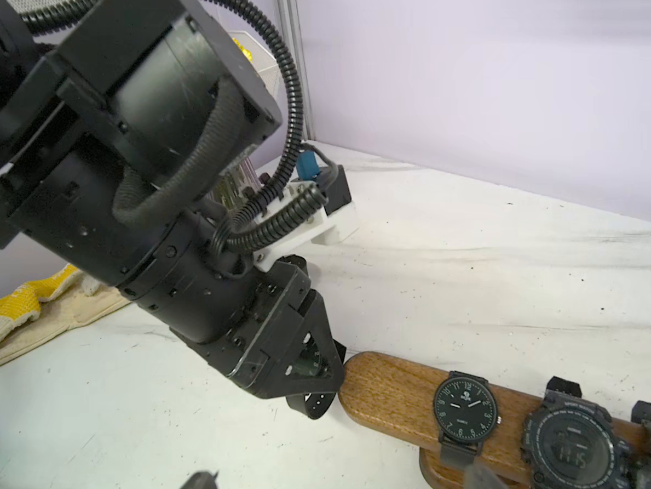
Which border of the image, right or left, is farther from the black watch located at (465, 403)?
left

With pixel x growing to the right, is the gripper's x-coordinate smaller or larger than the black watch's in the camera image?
smaller

